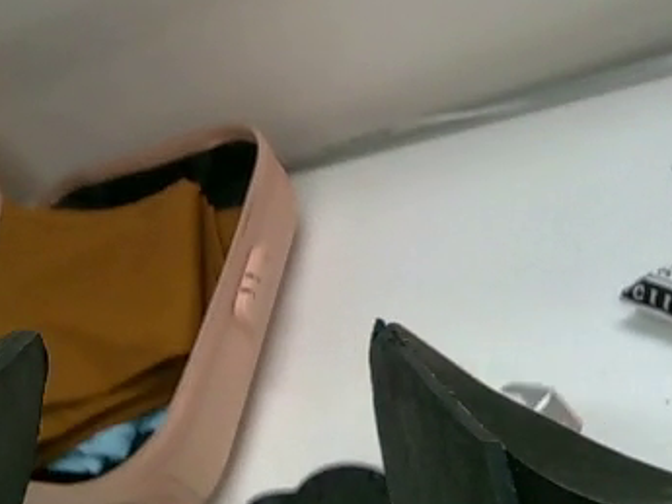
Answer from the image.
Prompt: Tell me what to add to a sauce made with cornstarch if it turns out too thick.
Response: A little water or stock

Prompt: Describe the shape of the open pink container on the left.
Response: It is a box-like shell with rounded corners and an open top.

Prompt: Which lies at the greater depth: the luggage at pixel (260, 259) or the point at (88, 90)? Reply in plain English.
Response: The point at (88, 90) is further.

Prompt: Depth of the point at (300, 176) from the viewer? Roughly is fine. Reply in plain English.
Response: Roughly 879 mm.

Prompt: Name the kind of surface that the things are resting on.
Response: A smooth white tabletop

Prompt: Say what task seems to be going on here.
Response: Possibly packing or unpacking a case

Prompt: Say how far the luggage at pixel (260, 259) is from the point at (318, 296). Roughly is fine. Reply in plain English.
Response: Roughly 88 mm in a straight line.

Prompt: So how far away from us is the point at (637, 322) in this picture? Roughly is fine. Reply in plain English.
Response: Somewhere near 574 mm.

